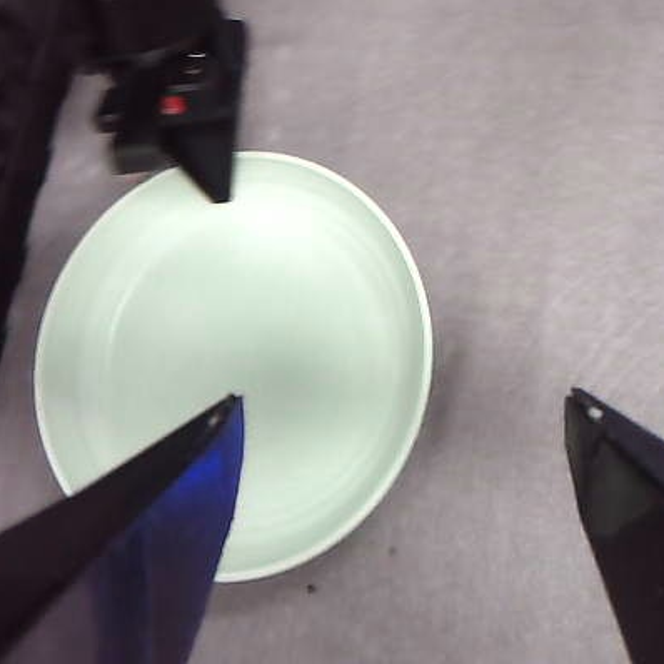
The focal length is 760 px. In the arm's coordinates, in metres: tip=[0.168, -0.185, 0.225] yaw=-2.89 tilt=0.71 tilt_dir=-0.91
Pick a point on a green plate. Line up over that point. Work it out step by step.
Green plate: at (279, 296)
Going straight down, the gripper lands at: (568, 456)
Offset right in the image ≈ -0.137 m
Offset up in the image ≈ 0.081 m
Image right, in the arm's axes = (cos(yaw), sin(yaw)) = (cos(-2.89), sin(-2.89)) = (-0.969, -0.249)
Image up, in the arm's axes = (-sin(yaw), cos(yaw)) = (0.249, -0.969)
Move = offset right × image right + offset up × image up = -0.137 × (-0.969, -0.249) + 0.081 × (0.249, -0.969) = (0.153, -0.044) m
Target = tip + move = (0.168, -0.185) + (0.153, -0.044) = (0.321, -0.229) m
Distance to move = √(0.153² + (-0.044)²) = 0.159 m
Lined up to begin with (within 0.02 m)? 0.159 ≥ 0.02, so no
